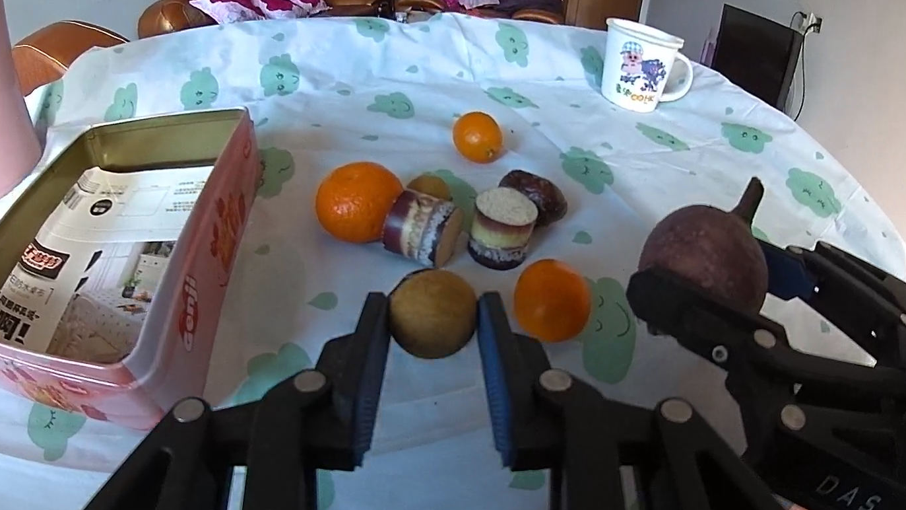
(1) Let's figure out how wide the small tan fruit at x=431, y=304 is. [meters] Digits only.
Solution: 0.024
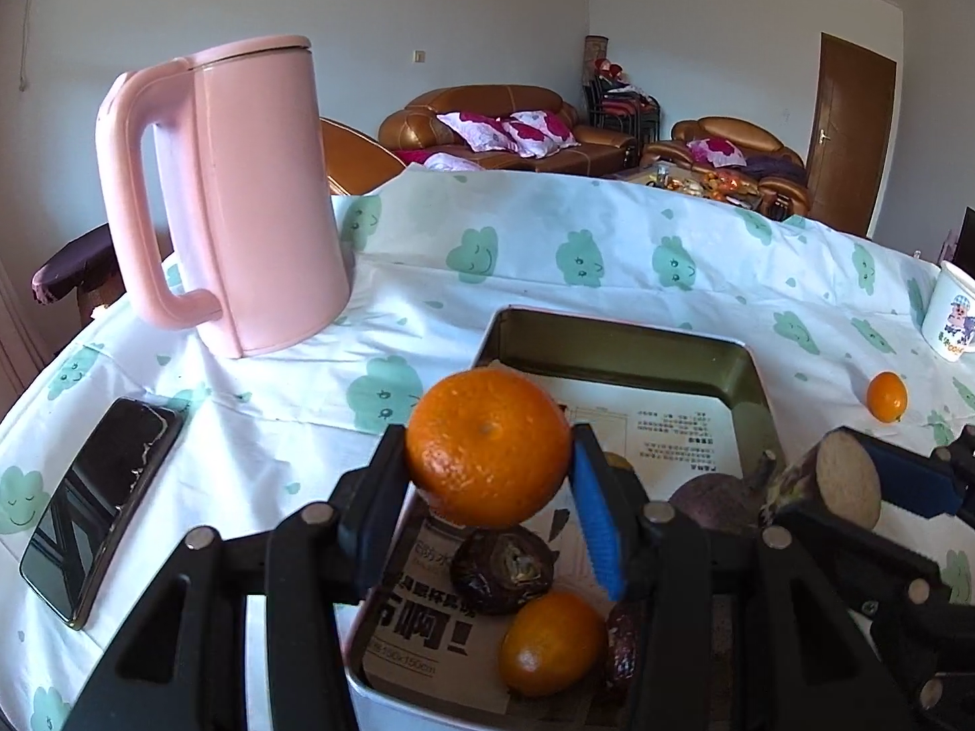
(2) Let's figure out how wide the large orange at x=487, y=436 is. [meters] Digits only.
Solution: 0.042
